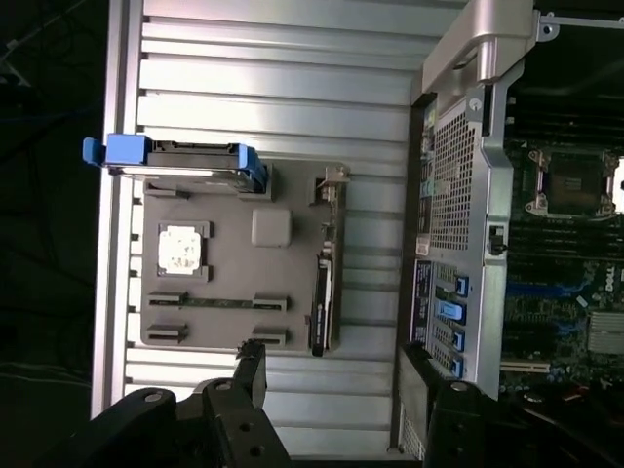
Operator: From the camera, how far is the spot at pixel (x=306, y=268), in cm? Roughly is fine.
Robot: around 42 centimeters
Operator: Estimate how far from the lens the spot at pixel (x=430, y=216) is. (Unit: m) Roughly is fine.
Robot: around 0.37 meters
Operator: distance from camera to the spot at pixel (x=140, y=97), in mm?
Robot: around 421 millimeters
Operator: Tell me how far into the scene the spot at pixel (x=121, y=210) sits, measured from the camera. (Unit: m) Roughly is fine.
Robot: around 0.42 meters
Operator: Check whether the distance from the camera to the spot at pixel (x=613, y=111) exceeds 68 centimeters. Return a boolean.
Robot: false
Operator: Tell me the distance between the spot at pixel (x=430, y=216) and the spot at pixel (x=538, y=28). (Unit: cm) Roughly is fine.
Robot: around 17 centimeters
